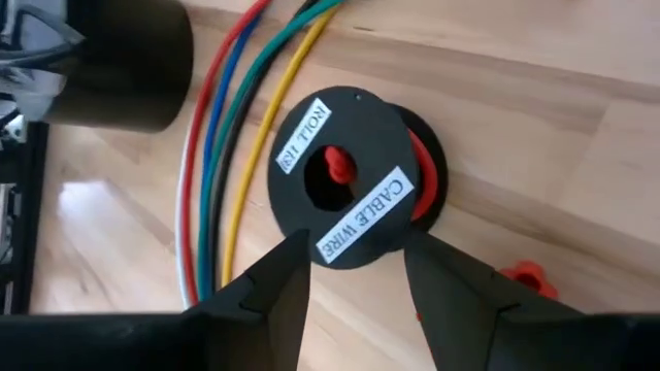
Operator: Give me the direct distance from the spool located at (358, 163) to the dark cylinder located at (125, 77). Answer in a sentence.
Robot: Taking depth into account, the spool located at (358, 163) and the dark cylinder located at (125, 77) are 16.1 cm apart.
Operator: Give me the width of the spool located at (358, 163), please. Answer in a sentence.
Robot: The spool located at (358, 163) is roughly 7.3 cm across.
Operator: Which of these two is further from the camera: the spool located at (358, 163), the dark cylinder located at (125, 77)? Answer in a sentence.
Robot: Comparing how far the spool located at (358, 163) and the dark cylinder located at (125, 77) are from the camera, the farther is the dark cylinder.
